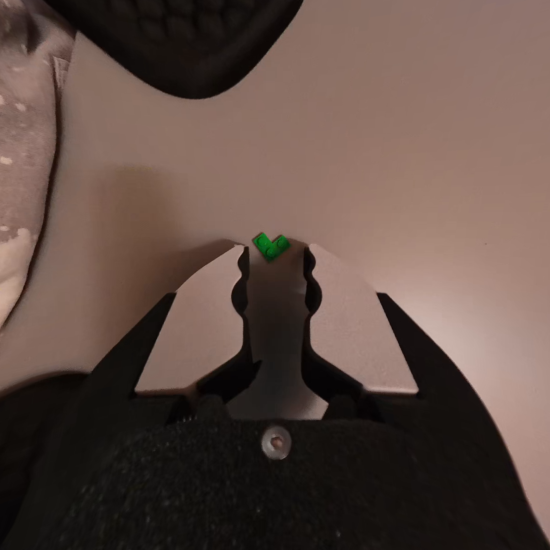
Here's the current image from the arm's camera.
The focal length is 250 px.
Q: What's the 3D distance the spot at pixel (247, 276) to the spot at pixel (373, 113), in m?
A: Roughly 0.121 meters in a straight line.
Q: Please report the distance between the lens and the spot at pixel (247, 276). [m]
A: Approximately 0.123 meters.
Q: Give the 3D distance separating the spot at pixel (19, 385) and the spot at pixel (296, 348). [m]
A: I'd say 0.168 meters.
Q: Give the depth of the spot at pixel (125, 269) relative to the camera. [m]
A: I'd estimate 0.152 meters.
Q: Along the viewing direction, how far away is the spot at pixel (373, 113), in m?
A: About 0.144 meters from the camera.
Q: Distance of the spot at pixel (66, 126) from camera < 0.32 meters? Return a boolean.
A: true
